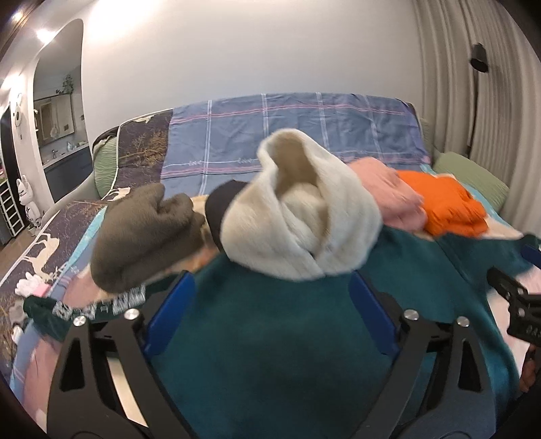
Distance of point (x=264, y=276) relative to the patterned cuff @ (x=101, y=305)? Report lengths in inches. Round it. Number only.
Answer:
14
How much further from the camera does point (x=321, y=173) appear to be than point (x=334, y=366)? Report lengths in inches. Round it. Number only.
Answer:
5
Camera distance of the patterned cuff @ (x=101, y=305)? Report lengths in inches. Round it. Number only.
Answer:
12
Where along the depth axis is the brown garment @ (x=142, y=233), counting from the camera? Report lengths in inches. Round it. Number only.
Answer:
13
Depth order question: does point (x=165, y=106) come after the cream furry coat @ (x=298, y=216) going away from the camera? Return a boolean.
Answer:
true
